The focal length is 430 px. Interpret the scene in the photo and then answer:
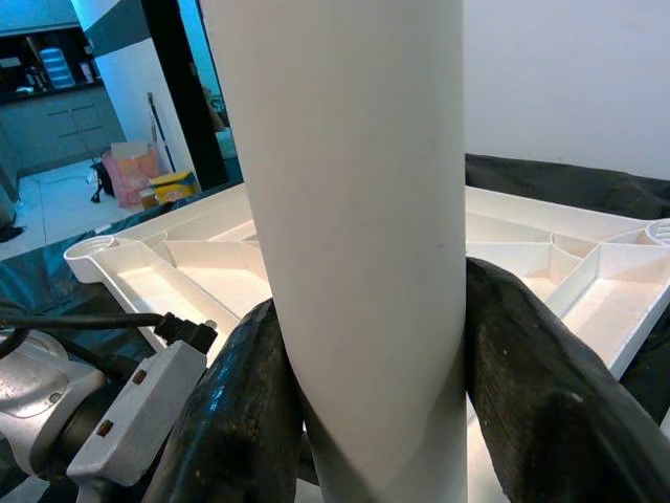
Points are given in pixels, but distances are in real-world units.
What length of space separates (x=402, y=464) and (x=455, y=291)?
0.03 meters

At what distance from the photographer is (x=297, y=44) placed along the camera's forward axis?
5.4 centimetres

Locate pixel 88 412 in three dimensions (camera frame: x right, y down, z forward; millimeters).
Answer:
(-114, 75, 195)

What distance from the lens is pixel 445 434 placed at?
0.08 m

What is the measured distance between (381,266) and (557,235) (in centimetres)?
33.2

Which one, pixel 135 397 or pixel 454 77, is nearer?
pixel 454 77

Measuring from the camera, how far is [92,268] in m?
0.45

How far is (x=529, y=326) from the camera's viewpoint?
0.207ft

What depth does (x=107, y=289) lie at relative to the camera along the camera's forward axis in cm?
44.4

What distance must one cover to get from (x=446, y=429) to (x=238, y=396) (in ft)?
0.13

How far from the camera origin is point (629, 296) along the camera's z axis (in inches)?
11.33

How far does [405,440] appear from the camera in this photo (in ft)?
0.24

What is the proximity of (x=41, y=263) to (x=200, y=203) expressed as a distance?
0.21m

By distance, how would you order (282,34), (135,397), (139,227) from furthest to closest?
1. (139,227)
2. (135,397)
3. (282,34)

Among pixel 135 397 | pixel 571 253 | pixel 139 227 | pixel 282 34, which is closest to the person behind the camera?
pixel 282 34

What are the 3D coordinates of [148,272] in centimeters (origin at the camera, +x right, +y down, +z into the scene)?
(-19.5, 2.5, 44.1)

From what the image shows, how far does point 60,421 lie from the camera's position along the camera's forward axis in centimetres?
19.2

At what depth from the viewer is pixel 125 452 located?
148 millimetres

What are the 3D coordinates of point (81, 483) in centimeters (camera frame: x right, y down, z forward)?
(-9.6, 8.8, 16.0)

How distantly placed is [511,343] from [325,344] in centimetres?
2.8

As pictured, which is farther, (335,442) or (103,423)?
(103,423)
